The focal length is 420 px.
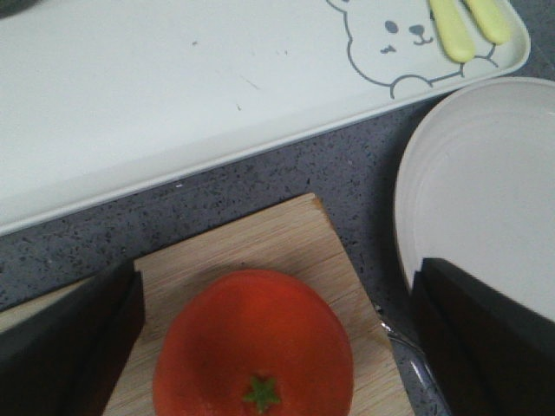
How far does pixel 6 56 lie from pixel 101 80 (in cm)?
4.9

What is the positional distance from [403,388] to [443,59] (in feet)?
0.666

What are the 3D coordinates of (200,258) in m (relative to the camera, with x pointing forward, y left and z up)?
(0.195, 0.035, -0.032)

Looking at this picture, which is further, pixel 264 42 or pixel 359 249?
pixel 264 42

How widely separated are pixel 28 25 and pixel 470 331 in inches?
10.11

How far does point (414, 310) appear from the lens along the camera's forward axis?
10.6 centimetres

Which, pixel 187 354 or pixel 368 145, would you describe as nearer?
pixel 187 354

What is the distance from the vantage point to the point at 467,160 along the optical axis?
0.847ft

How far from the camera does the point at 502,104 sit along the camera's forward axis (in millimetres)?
263

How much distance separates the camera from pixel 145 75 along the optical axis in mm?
236

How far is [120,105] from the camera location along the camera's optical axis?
0.227 metres

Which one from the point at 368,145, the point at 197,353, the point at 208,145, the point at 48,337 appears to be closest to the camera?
the point at 48,337

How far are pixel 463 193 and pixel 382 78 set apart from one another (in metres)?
0.086

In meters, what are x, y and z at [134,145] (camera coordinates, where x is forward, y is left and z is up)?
(0.220, 0.074, 0.023)

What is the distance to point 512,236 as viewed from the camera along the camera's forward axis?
0.249 m

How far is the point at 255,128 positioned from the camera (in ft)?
0.773

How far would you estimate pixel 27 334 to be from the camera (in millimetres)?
70

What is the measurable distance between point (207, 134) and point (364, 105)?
0.316ft

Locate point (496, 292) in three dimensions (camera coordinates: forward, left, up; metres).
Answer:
(0.084, -0.043, -0.020)

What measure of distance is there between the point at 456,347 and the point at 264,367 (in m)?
0.064

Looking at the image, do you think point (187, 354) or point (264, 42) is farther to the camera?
point (264, 42)

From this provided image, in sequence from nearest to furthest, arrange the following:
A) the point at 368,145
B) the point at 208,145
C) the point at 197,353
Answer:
the point at 197,353
the point at 208,145
the point at 368,145

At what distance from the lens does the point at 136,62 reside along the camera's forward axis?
0.779ft
